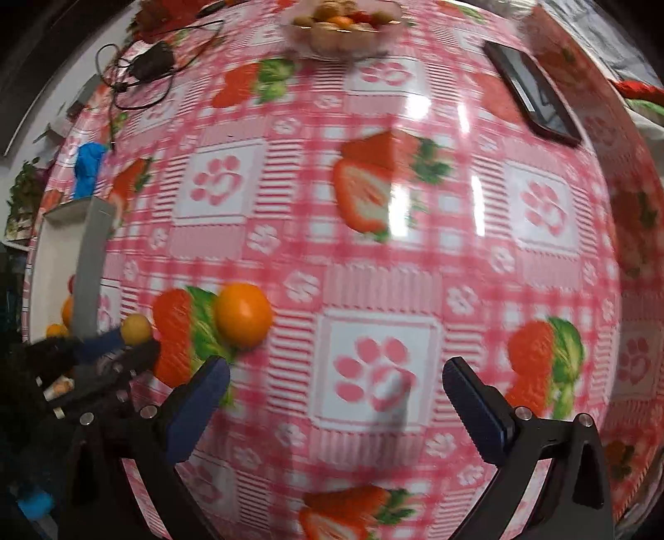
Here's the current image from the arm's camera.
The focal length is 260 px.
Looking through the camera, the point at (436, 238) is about 14.5 cm away.
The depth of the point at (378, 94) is 16.3 cm.
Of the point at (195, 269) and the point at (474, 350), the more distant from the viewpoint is the point at (195, 269).
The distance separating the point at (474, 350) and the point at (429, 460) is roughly 7.6 cm.
